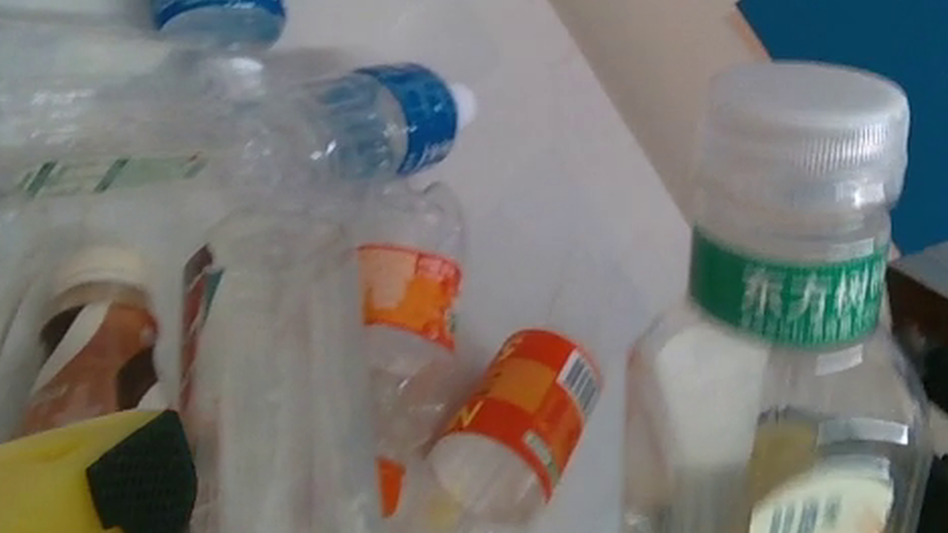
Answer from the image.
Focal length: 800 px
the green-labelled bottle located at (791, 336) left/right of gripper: right
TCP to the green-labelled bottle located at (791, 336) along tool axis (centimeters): 5.5
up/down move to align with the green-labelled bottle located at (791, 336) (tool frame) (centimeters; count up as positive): -2.7
